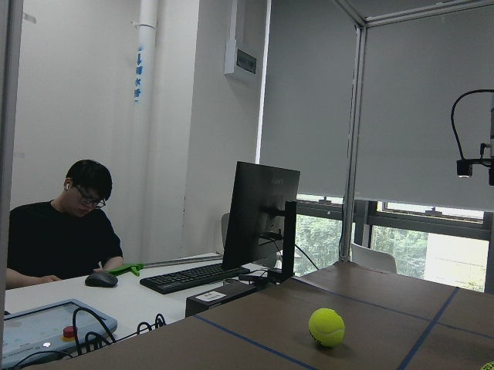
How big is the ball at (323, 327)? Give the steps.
Actual size ≈ 6.5 cm
Endpoints: (309, 327), (344, 327)
Size in pixels = 344 - 309 = 35 px
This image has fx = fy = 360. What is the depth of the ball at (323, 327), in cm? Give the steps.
Depth = focal length * actual size / size in pixels = 360 * 6.5 / 35 = 66.9 cm
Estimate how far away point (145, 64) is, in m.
2.595
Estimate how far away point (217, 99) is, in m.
2.682
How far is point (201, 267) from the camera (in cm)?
146.5
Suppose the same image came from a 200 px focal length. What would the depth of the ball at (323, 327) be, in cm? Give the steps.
Depth = focal length * actual size / size in pixels = 200 * 6.5 / 35 = 37.1 cm
